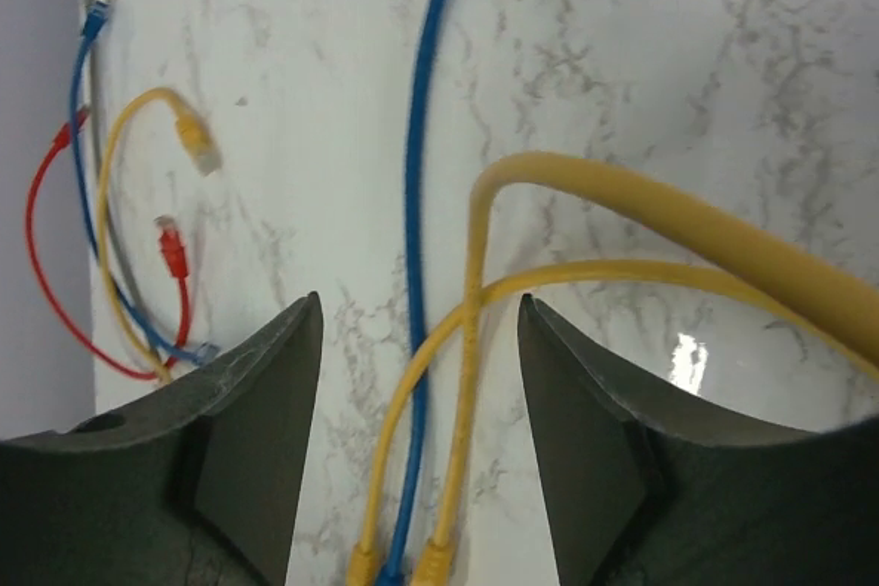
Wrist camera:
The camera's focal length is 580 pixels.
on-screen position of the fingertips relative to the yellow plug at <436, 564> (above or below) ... above
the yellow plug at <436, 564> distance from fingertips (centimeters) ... 14
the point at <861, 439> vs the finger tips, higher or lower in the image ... lower
